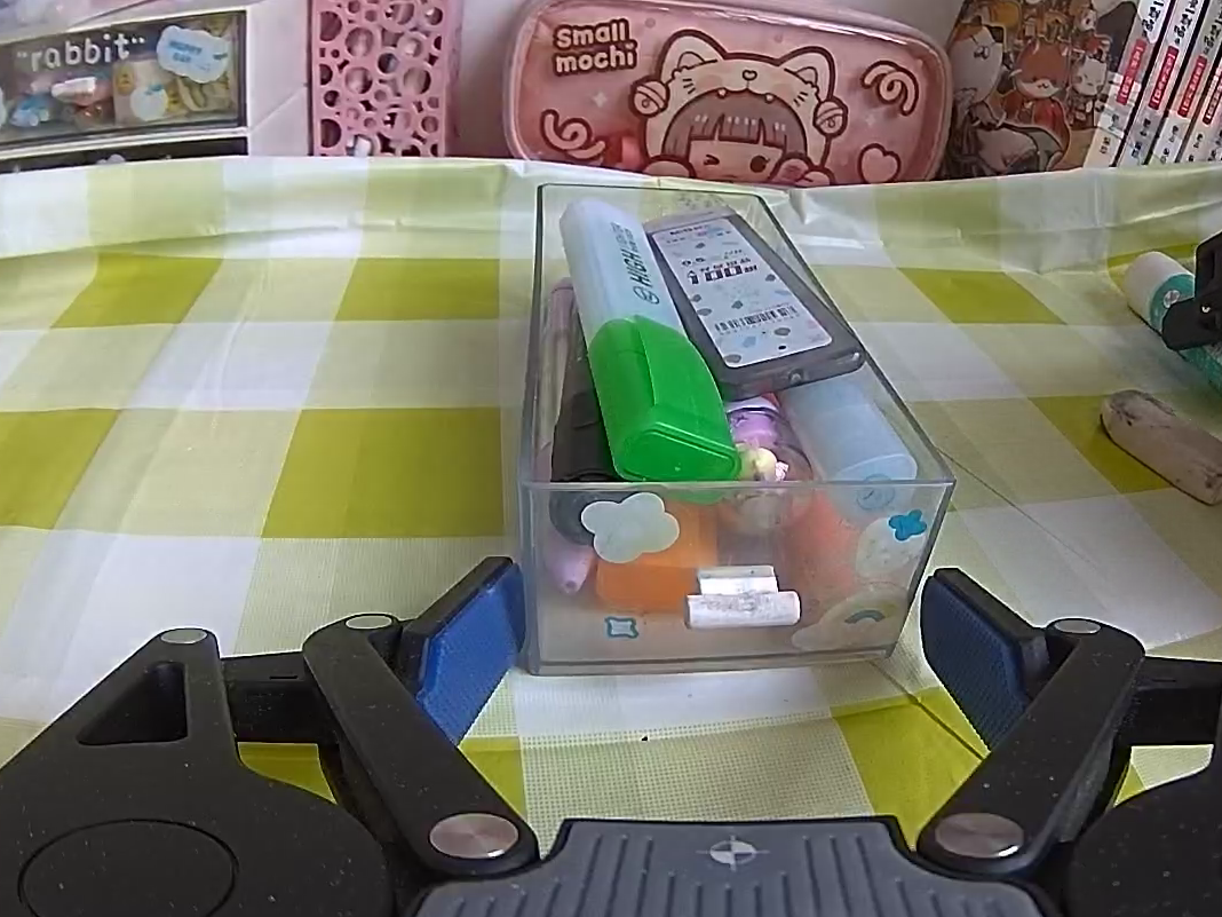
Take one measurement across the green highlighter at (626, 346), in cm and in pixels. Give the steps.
Actual span ≈ 2.1 cm
Edges: (587, 357), (685, 332)
Span in pixels = √((685 − 587)² + (357 − 332)²) = 101 px
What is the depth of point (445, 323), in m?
0.267
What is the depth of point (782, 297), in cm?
20.2
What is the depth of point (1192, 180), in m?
0.365
